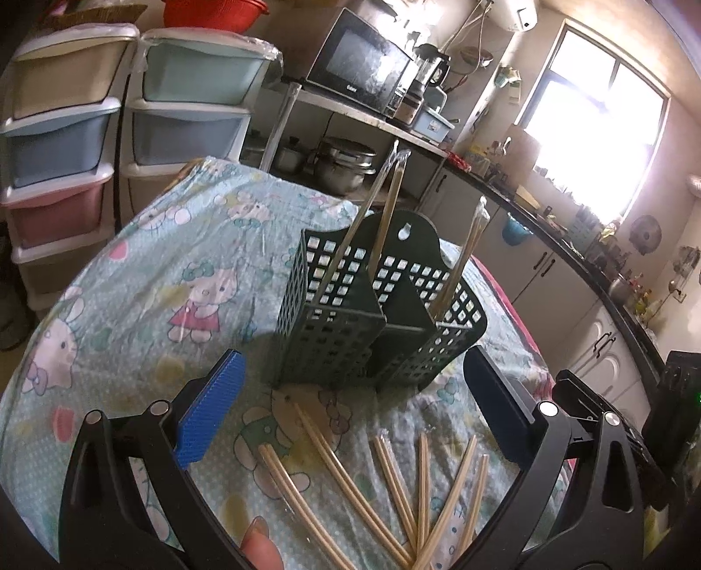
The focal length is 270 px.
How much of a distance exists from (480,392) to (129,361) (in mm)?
254

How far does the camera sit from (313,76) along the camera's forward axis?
1.890ft

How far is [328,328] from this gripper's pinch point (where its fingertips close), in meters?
0.059

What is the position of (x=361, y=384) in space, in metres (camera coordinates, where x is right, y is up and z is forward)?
(0.011, -0.105, 0.258)

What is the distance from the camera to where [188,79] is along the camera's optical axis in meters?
0.385

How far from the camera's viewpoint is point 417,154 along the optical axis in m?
1.529

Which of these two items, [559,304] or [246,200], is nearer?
[246,200]

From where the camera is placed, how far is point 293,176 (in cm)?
100.1

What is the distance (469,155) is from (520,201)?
1.789 ft

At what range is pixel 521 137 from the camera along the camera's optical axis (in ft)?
4.929

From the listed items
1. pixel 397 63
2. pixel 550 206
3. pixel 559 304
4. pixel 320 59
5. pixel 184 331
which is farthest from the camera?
pixel 550 206

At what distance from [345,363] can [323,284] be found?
2.74 inches

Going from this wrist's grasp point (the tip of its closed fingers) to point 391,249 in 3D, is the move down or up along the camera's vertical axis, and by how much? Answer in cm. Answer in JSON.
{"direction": "up", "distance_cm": 6.2}

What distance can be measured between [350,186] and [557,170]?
1.682m

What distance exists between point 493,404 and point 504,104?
2.287 metres

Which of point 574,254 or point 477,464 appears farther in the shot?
point 574,254

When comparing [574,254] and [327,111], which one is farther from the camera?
[574,254]

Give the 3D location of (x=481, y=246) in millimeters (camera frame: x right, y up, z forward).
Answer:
(770, 197, 1451)

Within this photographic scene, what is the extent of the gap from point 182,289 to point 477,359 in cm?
28.1

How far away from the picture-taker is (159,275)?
248mm

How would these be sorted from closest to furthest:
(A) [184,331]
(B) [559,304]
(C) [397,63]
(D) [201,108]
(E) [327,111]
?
(A) [184,331], (D) [201,108], (C) [397,63], (E) [327,111], (B) [559,304]

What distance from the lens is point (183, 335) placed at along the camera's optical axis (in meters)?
0.216

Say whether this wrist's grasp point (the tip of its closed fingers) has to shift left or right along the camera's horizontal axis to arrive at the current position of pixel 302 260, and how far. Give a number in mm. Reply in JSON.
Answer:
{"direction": "left", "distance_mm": 33}

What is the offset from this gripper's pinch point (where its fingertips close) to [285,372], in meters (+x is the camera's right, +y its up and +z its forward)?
(-0.055, -0.045, 0.088)

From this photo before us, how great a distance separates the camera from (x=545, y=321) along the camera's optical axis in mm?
1281

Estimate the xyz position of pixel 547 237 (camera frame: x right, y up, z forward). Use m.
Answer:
(1.094, 0.236, 1.192)

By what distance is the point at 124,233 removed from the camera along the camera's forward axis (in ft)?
0.833
